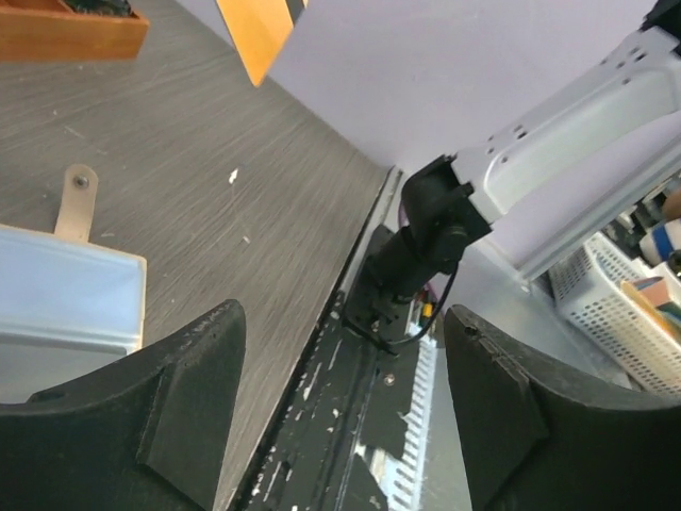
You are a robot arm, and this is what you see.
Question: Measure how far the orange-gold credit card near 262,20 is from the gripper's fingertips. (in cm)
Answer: 9.2 centimeters.

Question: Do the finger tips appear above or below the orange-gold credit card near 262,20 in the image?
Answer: Below.

